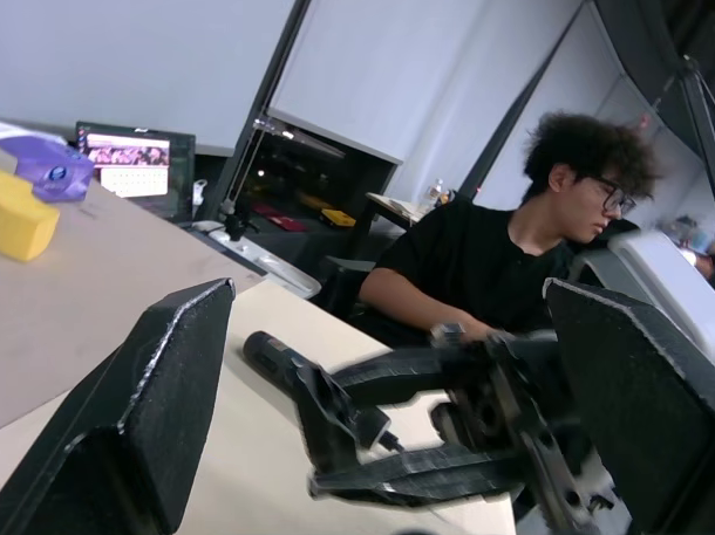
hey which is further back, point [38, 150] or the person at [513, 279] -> The person at [513, 279]
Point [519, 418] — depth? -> ~6.2in
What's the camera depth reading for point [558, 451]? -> ~6.0in
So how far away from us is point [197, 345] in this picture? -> ~3.2in
